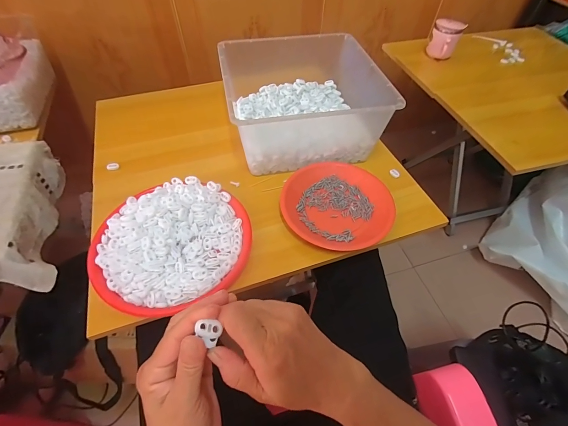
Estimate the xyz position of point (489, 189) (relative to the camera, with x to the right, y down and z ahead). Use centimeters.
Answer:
(74.7, -8.6, 107.4)

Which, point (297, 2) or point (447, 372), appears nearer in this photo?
point (447, 372)

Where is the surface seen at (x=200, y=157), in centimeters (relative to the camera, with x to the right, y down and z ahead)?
(-17.6, -11.6, 62.1)

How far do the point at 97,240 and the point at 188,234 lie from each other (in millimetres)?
133

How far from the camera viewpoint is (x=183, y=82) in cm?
92.3

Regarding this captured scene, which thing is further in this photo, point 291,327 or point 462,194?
point 462,194

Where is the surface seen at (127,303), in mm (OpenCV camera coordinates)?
(-214, 124, 404)

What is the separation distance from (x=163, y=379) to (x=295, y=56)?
0.684 m

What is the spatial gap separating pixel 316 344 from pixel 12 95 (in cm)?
72.6

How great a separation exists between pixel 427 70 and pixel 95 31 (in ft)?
3.289

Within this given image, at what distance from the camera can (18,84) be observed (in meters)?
0.588

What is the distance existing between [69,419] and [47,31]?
0.927m

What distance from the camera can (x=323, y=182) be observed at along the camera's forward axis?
56.8 cm

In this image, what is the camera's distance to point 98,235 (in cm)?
45.4

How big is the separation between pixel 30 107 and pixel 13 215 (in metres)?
0.251

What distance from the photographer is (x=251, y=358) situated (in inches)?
9.13

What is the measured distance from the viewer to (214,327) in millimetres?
241

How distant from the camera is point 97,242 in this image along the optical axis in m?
0.450

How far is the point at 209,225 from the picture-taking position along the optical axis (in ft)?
1.602

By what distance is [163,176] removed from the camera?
1.943ft

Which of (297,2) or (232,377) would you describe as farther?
(297,2)

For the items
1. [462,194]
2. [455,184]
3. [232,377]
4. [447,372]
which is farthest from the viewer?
[462,194]

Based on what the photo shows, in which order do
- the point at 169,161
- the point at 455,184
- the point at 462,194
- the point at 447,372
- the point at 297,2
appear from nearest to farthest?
the point at 447,372
the point at 169,161
the point at 297,2
the point at 455,184
the point at 462,194
